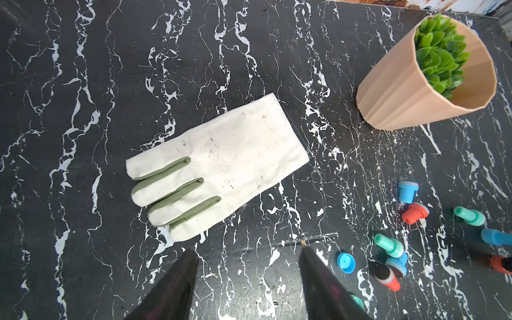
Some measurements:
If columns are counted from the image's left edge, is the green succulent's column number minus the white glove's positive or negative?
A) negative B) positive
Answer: B)
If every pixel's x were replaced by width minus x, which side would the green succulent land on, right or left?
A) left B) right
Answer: A)
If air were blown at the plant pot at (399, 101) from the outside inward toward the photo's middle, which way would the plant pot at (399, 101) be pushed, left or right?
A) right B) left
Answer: B)
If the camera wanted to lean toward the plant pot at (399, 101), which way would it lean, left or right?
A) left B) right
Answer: B)
